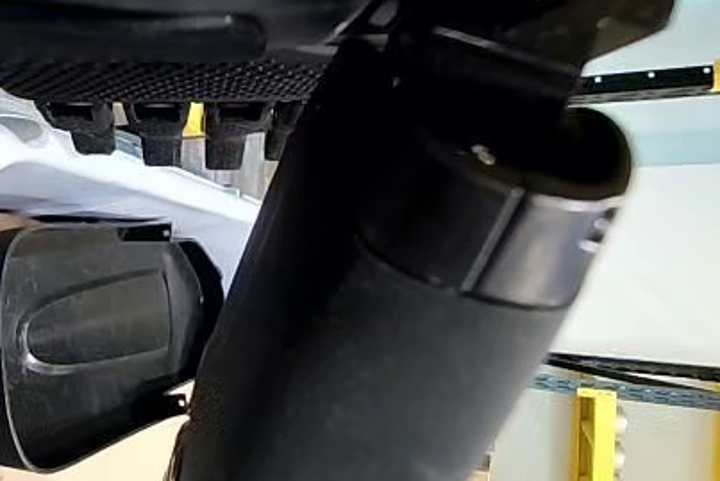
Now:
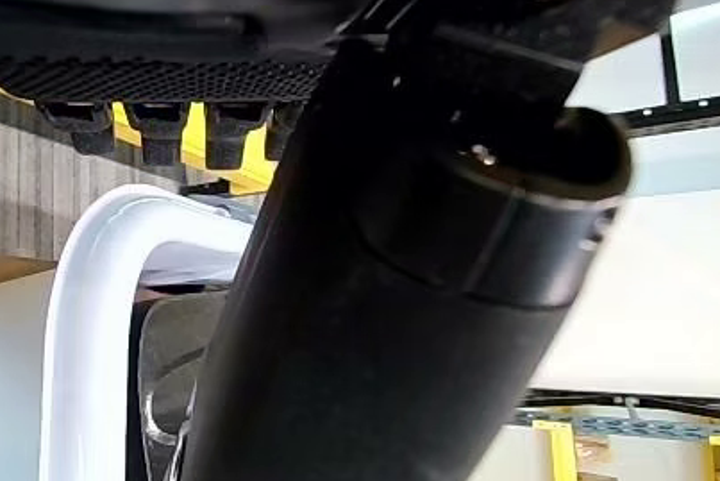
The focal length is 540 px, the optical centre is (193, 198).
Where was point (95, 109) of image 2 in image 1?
on the gripper
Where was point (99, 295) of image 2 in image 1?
out of view
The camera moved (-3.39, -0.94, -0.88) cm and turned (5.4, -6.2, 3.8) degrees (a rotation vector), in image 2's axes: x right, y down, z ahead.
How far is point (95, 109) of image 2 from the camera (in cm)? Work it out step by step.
Match in image 1: it moves with the camera, so can't triangulate
Estimated depth ≈ 11.8 cm
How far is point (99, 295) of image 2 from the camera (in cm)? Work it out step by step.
Match in image 1: out of view, so can't triangulate
Estimated depth ≈ 22.5 cm
